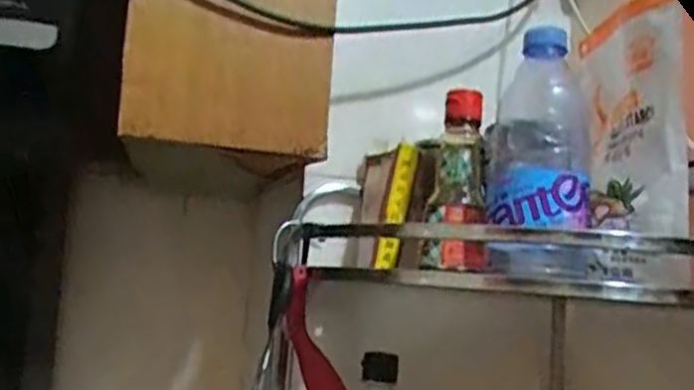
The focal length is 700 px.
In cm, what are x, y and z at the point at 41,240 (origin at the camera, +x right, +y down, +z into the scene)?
(-20.5, 3.0, 46.9)

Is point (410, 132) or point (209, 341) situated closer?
point (410, 132)

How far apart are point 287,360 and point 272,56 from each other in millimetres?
248

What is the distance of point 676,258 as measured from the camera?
427mm

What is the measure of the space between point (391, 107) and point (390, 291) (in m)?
0.17

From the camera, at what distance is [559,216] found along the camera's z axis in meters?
0.45

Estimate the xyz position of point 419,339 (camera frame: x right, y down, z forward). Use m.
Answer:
(0.068, 0.137, 0.664)

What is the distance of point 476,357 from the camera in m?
0.69

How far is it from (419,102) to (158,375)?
45.9 centimetres

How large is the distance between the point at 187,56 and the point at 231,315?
457mm

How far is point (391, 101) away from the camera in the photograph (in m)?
0.64

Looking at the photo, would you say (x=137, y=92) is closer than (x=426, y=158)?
Yes

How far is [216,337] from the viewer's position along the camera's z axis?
2.817 feet

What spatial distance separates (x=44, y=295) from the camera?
53.0 centimetres

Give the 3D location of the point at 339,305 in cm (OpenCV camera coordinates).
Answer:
(-0.7, 10.0, 63.3)

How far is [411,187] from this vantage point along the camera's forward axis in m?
0.59

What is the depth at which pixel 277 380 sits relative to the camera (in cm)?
59.2

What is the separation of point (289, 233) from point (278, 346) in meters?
0.10

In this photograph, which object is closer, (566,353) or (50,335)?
(50,335)

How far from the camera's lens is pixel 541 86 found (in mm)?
503

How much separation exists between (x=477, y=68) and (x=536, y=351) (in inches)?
11.21

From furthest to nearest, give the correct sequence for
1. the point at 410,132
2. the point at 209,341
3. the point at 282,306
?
the point at 209,341
the point at 410,132
the point at 282,306

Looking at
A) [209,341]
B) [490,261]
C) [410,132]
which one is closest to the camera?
[490,261]
